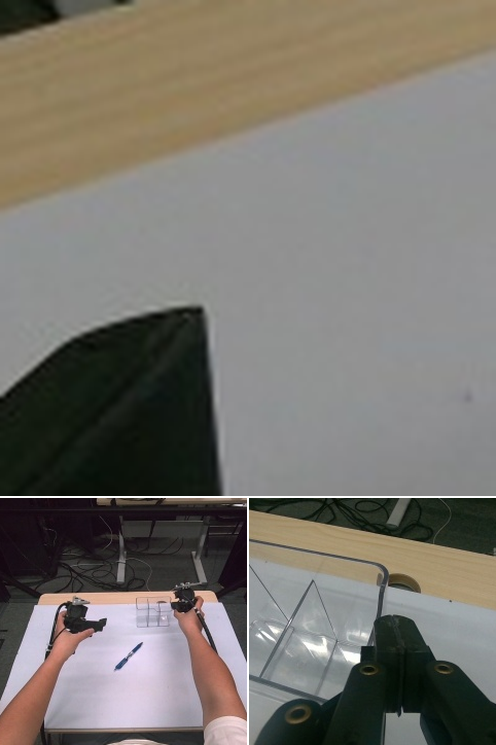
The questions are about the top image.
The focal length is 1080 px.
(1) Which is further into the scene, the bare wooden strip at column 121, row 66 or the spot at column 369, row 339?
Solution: bare wooden strip at column 121, row 66
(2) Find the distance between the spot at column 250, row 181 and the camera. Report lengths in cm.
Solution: 31.6
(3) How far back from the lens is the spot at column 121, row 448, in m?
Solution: 0.088
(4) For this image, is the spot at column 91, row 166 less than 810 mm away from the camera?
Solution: yes
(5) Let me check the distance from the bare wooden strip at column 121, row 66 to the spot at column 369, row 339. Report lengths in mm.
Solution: 154
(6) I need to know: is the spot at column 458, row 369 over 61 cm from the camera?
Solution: no
